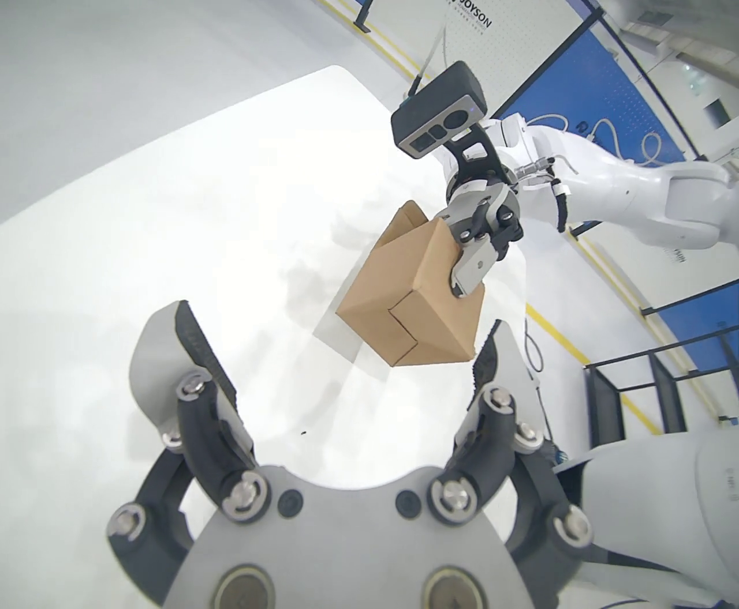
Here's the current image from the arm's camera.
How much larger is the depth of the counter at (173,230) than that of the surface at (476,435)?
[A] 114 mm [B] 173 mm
B
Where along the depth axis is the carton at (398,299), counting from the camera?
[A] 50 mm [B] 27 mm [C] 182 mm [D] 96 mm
C
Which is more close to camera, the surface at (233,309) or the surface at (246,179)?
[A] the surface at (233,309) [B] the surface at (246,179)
A
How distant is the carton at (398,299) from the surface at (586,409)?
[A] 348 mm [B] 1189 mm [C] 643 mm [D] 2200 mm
D
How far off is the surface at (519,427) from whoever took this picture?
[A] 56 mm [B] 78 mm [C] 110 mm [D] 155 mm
B
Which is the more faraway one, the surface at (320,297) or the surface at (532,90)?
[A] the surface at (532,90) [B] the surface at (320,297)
A
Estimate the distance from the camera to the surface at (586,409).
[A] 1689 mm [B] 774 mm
A
